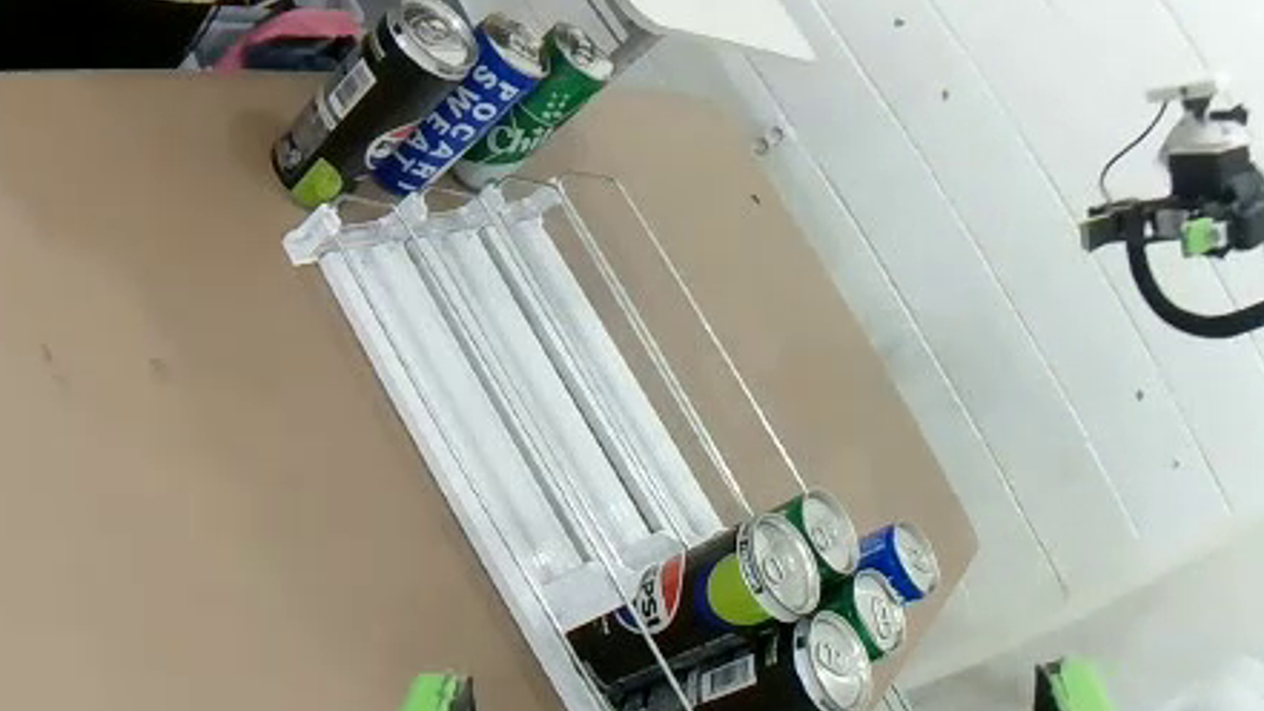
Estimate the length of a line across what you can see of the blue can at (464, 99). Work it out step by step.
Real size ~ 13.1 cm
Endpoints: (384, 187), (528, 31)
Apparent size = sqrt((528 - 384)**2 + (187 - 31)**2) = 212 px
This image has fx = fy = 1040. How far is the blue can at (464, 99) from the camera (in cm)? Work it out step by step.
Distance = focal length * real size / apparent size = 1040 * 13.1 / 212 = 64.3 cm
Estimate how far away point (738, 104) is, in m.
2.148
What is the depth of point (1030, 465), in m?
1.929
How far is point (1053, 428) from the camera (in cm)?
188.7
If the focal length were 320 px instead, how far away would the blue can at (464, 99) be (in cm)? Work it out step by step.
Distance = focal length * real size / apparent size = 320 * 13.1 / 212 = 19.8 cm
